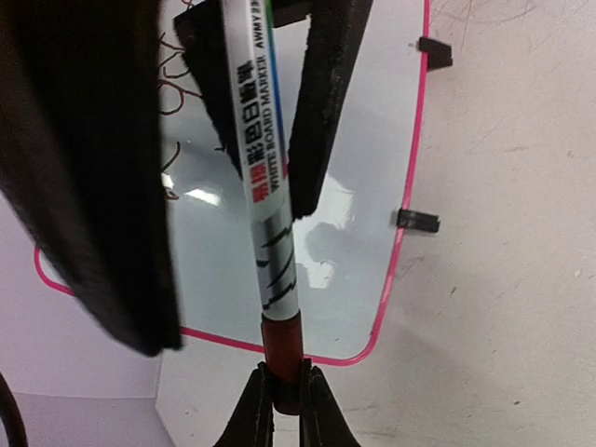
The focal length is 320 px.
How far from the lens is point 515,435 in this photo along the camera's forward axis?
5.72 inches

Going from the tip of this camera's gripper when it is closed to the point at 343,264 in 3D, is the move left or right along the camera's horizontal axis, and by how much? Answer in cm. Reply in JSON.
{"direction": "right", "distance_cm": 3.9}

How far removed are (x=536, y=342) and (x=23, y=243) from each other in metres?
0.738

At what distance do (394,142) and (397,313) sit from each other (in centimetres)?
14.0

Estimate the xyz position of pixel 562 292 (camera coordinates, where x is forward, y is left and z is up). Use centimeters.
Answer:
(15.0, -17.9, -4.9)

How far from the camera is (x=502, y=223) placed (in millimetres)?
195

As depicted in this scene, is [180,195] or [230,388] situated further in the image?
[230,388]

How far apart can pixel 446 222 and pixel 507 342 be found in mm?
105

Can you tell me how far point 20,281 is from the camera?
46.0 cm

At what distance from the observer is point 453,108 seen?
0.788 feet

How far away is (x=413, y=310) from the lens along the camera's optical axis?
237 millimetres

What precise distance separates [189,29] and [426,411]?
28.1 centimetres

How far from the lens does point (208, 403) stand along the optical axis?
45.2 centimetres

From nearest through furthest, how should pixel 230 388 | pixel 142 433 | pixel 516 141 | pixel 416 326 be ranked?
pixel 516 141, pixel 416 326, pixel 230 388, pixel 142 433

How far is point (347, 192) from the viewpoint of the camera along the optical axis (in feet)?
0.767

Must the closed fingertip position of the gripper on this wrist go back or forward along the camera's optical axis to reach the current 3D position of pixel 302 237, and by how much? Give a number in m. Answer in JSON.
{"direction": "forward", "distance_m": 0.138}

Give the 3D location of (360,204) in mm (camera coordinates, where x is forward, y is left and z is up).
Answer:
(234, -53, 10)

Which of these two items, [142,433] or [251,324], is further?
[142,433]

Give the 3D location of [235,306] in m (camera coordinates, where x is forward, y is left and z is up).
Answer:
(0.228, 0.041, -0.066)

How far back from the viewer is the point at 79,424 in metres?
0.492

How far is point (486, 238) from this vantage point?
0.202 metres

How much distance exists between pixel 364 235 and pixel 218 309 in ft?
0.404

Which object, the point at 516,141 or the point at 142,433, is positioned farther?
the point at 142,433

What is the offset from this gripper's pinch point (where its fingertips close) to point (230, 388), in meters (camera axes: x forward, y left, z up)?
(0.316, 0.087, -0.196)

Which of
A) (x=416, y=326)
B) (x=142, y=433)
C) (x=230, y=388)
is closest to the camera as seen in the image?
(x=416, y=326)

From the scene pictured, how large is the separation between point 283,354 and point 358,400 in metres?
0.223

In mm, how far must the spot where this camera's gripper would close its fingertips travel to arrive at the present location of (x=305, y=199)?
57
